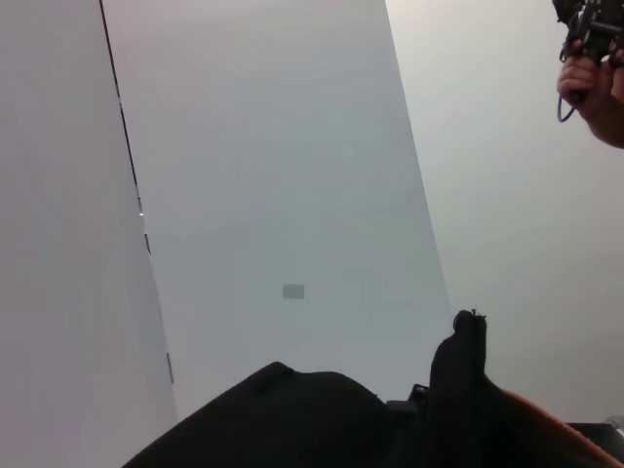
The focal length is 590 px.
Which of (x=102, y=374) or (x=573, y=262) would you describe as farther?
(x=573, y=262)

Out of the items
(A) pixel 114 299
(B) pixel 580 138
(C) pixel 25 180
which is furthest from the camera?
(B) pixel 580 138

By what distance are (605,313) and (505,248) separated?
272 mm

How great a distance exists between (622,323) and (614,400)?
0.578 ft

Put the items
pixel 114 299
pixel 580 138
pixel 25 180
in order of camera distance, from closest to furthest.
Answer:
pixel 25 180, pixel 114 299, pixel 580 138

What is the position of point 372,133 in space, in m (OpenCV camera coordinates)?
(0.091, -0.140, 0.803)

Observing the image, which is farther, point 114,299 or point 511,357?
point 511,357

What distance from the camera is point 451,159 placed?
1360 mm

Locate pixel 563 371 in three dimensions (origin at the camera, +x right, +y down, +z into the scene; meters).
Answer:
(0.595, 0.313, 1.387)

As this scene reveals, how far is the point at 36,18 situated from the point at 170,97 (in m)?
0.19

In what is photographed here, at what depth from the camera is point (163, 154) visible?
32.99 inches

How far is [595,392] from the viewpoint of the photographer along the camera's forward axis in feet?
4.46

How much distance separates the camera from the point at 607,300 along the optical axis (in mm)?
1358

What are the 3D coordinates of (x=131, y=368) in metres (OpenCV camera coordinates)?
(-0.222, 0.168, 0.763)

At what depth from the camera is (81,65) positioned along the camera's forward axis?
2.535ft

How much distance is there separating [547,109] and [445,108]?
8.58 inches

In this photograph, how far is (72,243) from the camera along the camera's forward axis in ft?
2.26

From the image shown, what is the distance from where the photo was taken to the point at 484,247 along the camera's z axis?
1.36m

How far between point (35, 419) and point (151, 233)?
32.0 cm

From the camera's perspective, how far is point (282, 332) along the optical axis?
0.82 metres

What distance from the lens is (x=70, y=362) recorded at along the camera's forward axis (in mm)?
649

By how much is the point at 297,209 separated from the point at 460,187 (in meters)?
0.66

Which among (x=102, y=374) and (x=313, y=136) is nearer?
(x=102, y=374)
